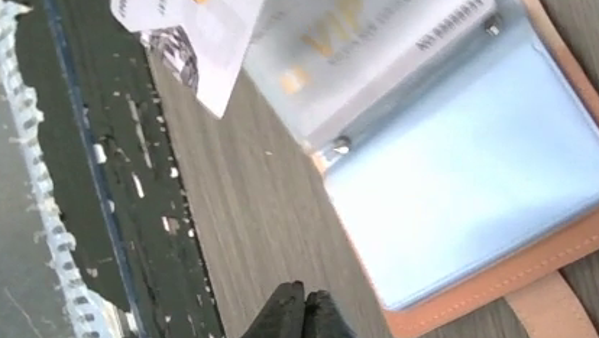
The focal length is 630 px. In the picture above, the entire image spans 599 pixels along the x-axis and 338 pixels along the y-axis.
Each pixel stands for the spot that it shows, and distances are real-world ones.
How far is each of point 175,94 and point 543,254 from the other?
7.33 inches

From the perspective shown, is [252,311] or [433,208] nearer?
[433,208]

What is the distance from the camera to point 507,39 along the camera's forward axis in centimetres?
19.7

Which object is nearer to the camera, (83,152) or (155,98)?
(155,98)

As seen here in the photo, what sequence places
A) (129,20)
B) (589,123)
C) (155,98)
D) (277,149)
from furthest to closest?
1. (155,98)
2. (277,149)
3. (129,20)
4. (589,123)

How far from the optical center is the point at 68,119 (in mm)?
354

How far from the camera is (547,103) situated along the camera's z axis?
0.190 m

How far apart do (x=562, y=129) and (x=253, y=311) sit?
0.541 feet

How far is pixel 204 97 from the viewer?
0.196 meters

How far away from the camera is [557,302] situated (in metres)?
0.203

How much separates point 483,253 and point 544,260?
0.019m

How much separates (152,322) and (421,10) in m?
0.223

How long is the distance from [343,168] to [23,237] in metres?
0.253

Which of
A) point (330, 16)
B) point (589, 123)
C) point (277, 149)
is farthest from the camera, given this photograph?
point (277, 149)

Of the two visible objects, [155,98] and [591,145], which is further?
[155,98]

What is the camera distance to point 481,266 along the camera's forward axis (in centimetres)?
20.7

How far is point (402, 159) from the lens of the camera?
0.730 feet

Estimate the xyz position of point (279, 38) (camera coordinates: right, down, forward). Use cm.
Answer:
(-0.7, -4.8, 23.8)

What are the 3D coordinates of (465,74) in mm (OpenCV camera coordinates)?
(54, -30, 206)

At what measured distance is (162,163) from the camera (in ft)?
1.043

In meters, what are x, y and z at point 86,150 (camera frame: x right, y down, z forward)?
(-0.116, -0.009, 0.347)

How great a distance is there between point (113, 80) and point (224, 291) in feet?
0.409

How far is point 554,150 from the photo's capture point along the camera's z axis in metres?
0.189
